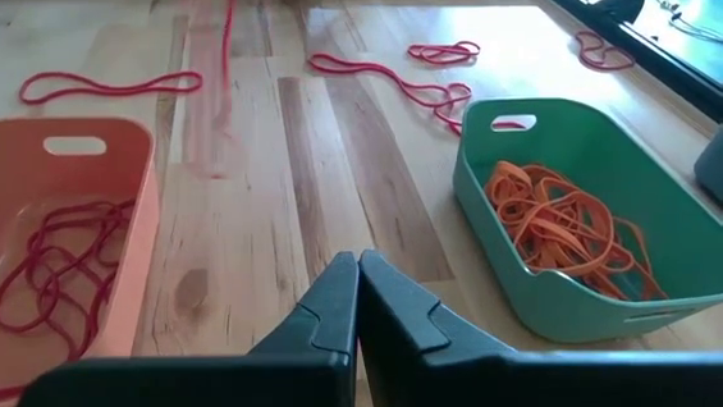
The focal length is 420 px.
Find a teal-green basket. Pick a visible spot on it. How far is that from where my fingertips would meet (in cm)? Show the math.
Where the fingertips would meet: at (361, 269), depth ≈ 10.9 cm
Teal-green basket: at (576, 141), depth ≈ 28.9 cm
Ahead = object depth - fingertip depth = 28.9 - 10.9 = 18.0 cm
Right of the fingertips ≈ 16.7 cm
Down from the fingertips ≈ -5.8 cm
Total distance = sqrt(ahead^2 + right^2 + down^2) = sqrt(18.0^2 + 16.7^2 + (-5.8)^2) = 25.2 cm
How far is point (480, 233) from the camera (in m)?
0.26
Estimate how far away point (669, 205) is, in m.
0.23
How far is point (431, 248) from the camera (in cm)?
26.2
